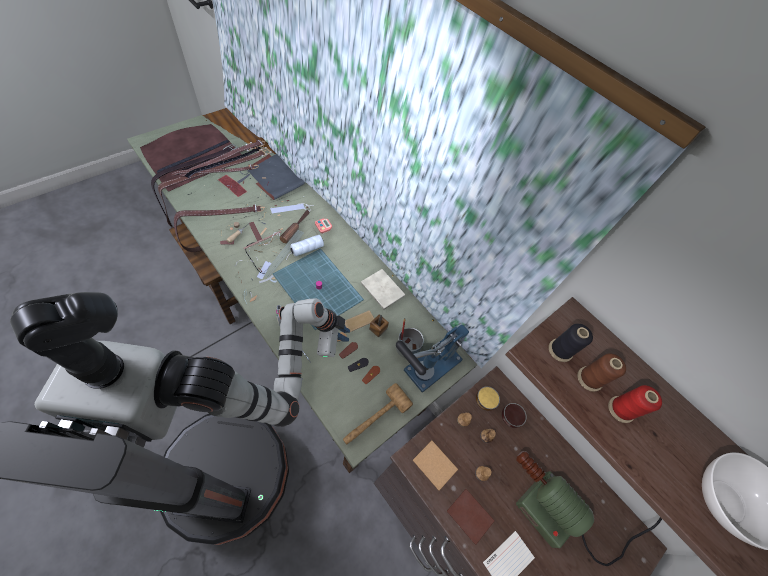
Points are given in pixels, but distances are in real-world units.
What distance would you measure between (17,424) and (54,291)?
6.354 feet

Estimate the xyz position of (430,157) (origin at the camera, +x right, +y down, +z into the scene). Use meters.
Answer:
(0.129, -0.363, 1.094)

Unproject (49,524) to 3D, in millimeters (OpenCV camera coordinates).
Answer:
(-1383, 978, 1627)

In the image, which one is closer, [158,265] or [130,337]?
[130,337]

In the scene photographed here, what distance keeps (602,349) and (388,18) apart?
0.932 metres

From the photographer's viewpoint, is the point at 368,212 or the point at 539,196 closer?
the point at 539,196

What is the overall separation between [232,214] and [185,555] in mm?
1430

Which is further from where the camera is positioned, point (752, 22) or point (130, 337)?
point (130, 337)

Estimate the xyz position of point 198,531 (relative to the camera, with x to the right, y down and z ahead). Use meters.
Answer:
(-0.696, 0.913, 1.475)

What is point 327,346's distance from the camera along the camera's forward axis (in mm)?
1142

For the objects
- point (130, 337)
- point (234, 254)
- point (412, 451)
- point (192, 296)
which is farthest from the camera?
point (192, 296)

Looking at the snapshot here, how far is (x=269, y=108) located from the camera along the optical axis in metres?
1.743

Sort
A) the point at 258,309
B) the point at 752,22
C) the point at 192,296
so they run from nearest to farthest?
the point at 752,22 → the point at 258,309 → the point at 192,296

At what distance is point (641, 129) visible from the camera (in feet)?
2.131

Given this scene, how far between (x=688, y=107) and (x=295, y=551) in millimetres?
1953

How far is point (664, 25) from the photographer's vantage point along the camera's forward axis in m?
0.568

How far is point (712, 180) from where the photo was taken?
2.015ft

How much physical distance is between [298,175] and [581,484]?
1623 mm

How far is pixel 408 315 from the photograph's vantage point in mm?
1517

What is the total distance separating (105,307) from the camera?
2.022 ft

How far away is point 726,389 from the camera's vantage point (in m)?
0.762

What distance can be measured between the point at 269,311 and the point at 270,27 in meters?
1.029

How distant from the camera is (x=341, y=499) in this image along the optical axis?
1.797 m
